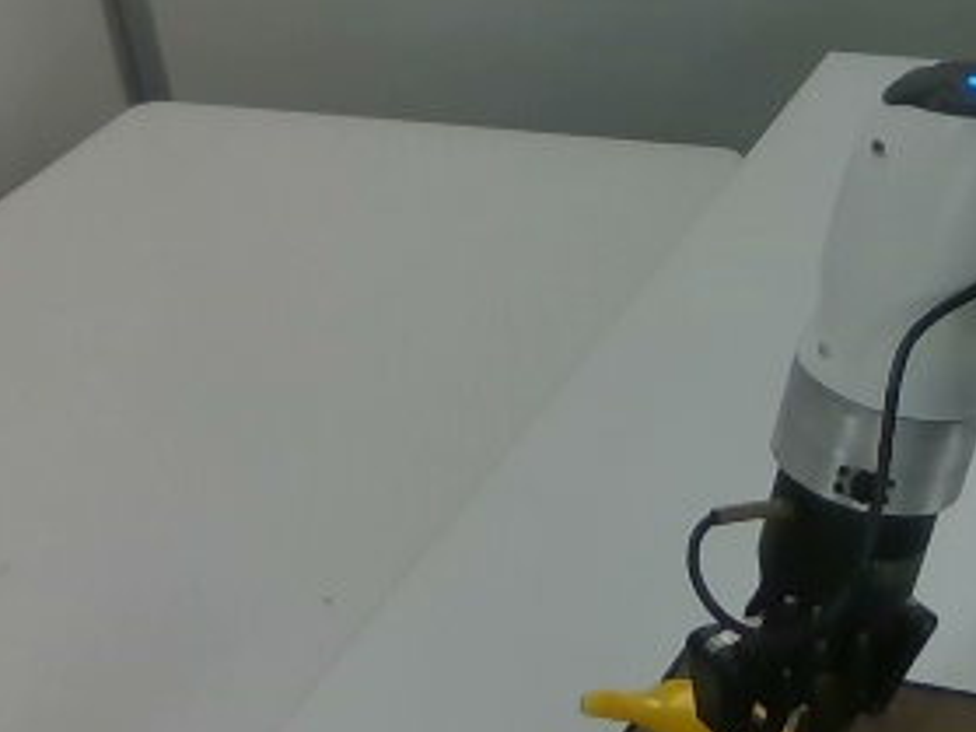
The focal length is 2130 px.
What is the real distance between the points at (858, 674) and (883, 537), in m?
0.099
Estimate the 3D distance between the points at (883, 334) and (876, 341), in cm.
0.5
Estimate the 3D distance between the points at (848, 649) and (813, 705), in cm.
5.4
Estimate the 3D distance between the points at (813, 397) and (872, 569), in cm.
8.3
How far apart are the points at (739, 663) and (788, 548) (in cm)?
5.6
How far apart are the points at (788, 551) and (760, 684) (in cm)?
7.9
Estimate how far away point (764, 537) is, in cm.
95.3
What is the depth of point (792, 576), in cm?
93.7
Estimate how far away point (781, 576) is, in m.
0.942
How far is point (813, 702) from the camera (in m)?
1.030
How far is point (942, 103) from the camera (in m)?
0.828
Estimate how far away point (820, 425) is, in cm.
89.4
